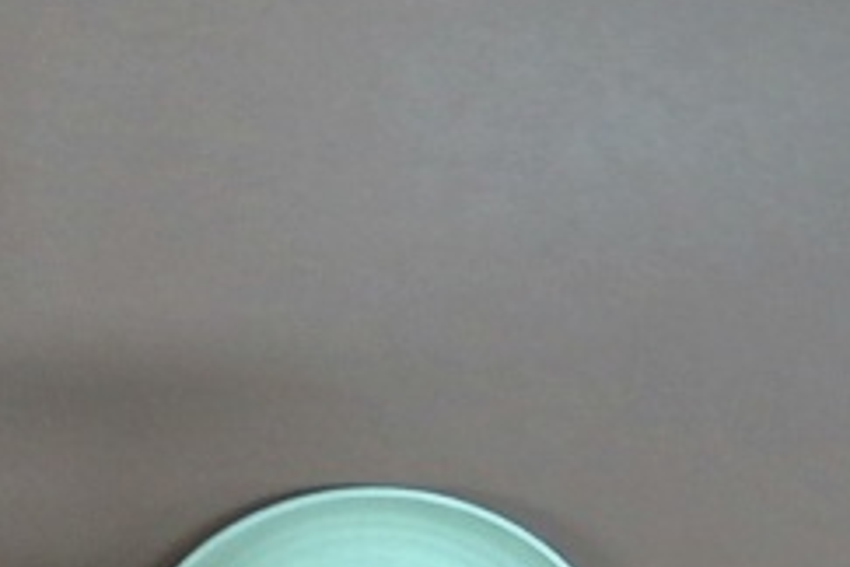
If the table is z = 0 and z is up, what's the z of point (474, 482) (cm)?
Approximately 0.0 centimetres
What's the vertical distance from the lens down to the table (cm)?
Approximately 50.0 centimetres
